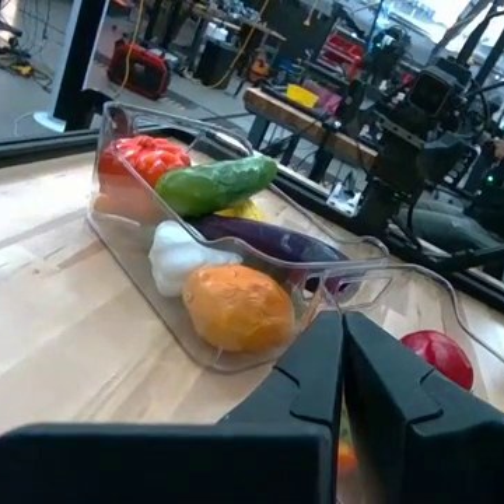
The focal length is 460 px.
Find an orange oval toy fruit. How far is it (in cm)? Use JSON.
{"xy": [237, 301], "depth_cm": 32.1}
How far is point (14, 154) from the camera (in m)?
0.45
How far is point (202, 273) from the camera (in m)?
0.33
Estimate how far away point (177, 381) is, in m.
0.30
